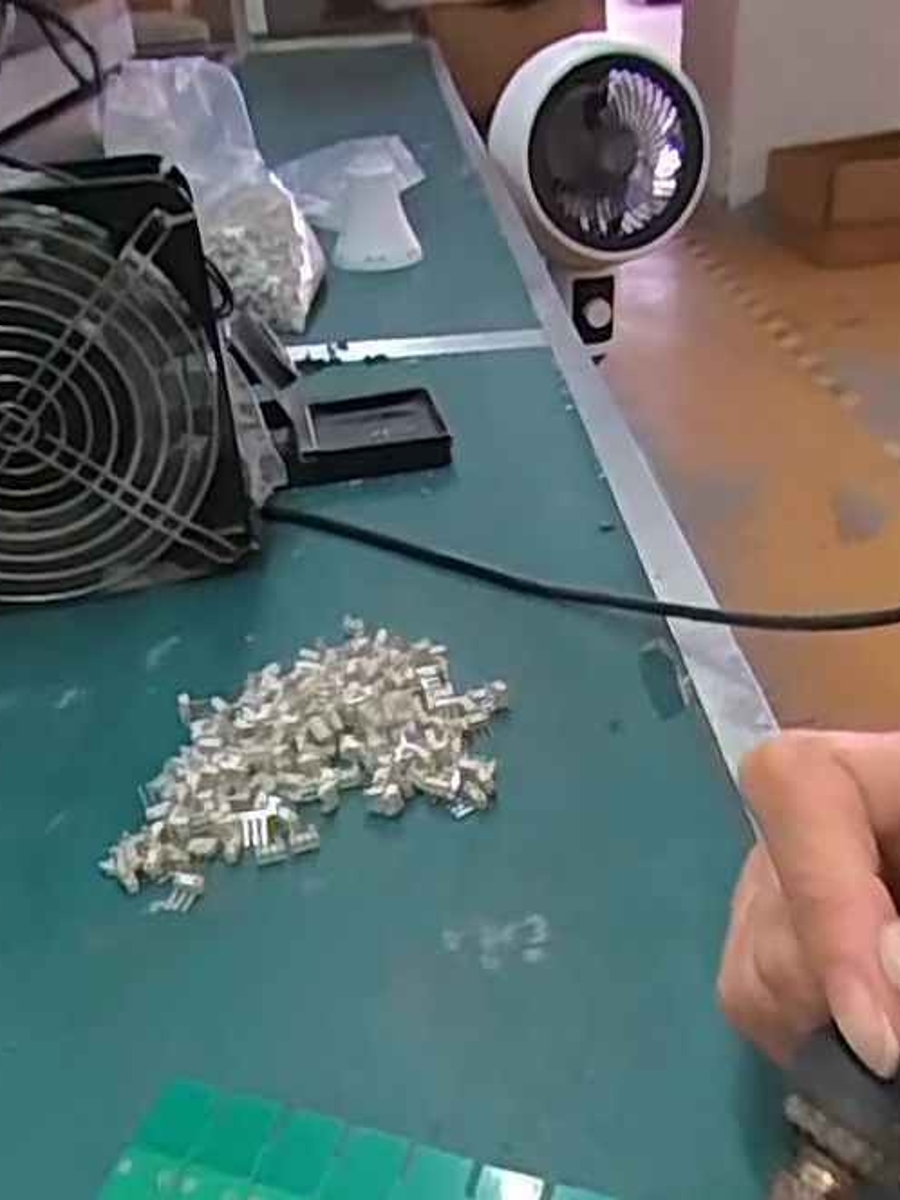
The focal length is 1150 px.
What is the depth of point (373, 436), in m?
0.55
